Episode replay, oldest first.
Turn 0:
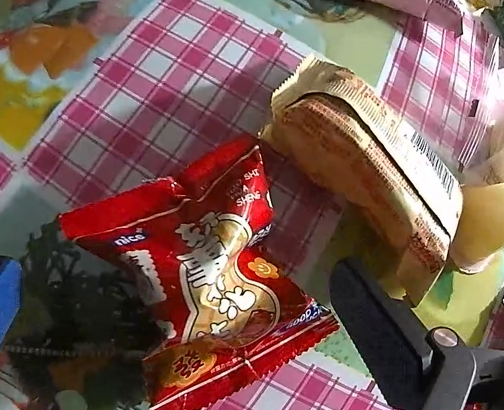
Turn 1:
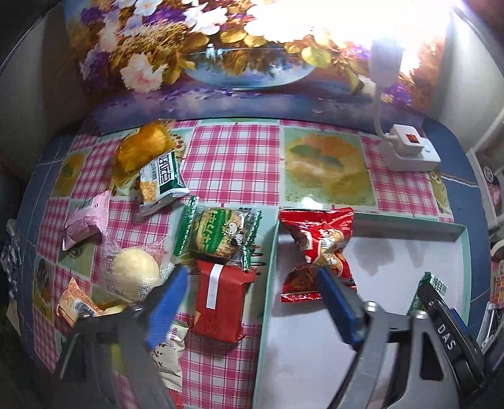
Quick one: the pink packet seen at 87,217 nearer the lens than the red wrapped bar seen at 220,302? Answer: no
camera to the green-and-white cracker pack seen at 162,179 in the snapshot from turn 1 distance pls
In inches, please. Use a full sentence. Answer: The green-and-white cracker pack seen at 162,179 in the snapshot from turn 1 sits 7.9 inches from the camera.
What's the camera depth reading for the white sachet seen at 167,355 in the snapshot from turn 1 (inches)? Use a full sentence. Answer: In camera coordinates, the white sachet seen at 167,355 in the snapshot from turn 1 has a depth of 5.4 inches.
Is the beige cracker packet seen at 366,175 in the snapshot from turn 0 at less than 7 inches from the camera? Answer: yes
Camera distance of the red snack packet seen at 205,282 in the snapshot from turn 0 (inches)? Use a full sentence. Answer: The red snack packet seen at 205,282 in the snapshot from turn 0 appears at a camera distance of 3.9 inches.
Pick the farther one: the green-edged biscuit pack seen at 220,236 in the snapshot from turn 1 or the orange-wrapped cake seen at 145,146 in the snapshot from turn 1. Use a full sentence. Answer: Looking at the green-edged biscuit pack seen at 220,236 in the snapshot from turn 1 and the orange-wrapped cake seen at 145,146 in the snapshot from turn 1, the one further back is the orange-wrapped cake.
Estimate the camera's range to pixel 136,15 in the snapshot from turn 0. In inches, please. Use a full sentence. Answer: Pixel 136,15 in the snapshot from turn 0 appears at a camera distance of 6.3 inches.
